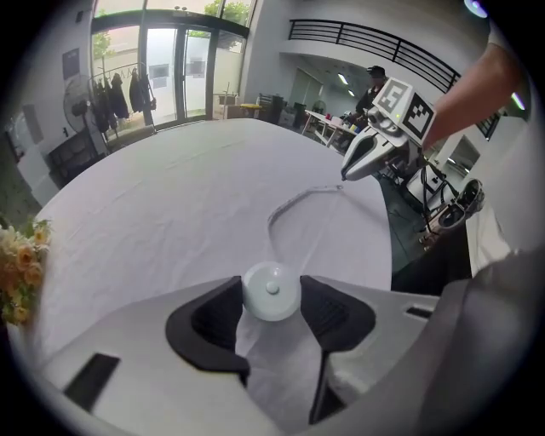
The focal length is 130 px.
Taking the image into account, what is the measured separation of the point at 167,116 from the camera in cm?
212.8

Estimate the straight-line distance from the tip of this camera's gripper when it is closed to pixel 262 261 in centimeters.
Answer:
3.0

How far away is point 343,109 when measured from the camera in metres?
4.50

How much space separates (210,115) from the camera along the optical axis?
2.95 m

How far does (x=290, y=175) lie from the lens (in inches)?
10.11

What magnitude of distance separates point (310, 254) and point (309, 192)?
4.96 inches

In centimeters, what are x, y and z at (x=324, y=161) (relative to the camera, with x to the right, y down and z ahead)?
(16.4, -16.4, 35.7)

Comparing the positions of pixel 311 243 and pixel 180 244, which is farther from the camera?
pixel 311 243

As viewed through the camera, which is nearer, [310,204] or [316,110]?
[310,204]

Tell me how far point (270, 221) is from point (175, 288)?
132mm

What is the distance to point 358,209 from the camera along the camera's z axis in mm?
238

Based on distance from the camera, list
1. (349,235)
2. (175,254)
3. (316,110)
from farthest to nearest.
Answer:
(316,110)
(349,235)
(175,254)

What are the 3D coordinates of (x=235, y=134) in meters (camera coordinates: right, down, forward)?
(-0.110, -0.249, 0.354)

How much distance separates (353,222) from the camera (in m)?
0.21

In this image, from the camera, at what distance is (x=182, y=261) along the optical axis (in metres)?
0.12

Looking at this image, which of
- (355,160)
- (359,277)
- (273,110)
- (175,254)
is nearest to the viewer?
(175,254)

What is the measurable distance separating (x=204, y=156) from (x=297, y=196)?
0.21 metres

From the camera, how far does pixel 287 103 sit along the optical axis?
4519 millimetres

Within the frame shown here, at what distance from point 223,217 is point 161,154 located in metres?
0.25

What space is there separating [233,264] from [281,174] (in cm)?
19.5

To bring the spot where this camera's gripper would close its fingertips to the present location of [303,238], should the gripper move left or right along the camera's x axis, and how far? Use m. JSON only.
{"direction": "right", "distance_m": 0.035}

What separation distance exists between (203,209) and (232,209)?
4.1 centimetres

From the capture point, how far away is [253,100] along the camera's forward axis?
3.35 metres

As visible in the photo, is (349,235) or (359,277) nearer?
(359,277)

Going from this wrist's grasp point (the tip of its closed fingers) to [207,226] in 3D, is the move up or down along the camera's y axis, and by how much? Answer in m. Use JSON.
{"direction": "up", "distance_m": 0.040}

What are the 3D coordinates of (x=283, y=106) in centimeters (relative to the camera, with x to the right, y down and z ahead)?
(43.4, -383.8, 374.1)

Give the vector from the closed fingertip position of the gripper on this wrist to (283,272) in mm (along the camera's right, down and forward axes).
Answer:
(2, -6, -9)
